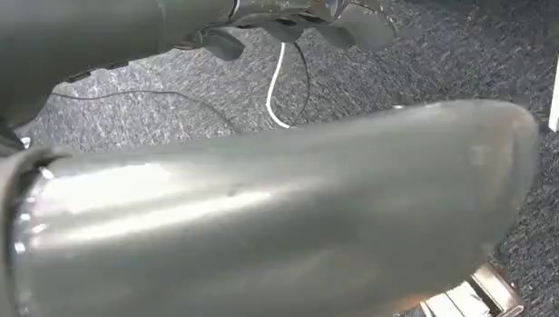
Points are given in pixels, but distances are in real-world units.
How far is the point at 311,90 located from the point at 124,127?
1.502 ft

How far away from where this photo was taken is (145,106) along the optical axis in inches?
38.89

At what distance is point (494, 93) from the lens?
0.765 metres

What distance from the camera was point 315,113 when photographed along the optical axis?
2.798 ft

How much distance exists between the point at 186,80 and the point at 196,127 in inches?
6.06

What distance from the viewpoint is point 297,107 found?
870 mm

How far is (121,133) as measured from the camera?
0.963 metres

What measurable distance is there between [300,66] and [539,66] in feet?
1.620

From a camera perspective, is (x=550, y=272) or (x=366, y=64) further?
(x=366, y=64)

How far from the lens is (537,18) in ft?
2.729

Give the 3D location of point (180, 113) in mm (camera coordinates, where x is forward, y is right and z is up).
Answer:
(951, -233, 104)

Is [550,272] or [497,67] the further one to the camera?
[497,67]

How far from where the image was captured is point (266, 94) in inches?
36.05

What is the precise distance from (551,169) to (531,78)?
0.205 metres

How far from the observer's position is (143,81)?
103.6 cm

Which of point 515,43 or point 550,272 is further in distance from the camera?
point 515,43

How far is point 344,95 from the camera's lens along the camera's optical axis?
2.811 ft

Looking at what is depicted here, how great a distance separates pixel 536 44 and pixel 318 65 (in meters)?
0.454

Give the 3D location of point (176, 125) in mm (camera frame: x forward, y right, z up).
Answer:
(934, -238, 75)

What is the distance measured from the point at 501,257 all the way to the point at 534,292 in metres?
0.066

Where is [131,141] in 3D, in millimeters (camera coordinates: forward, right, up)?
(943, -347, 39)
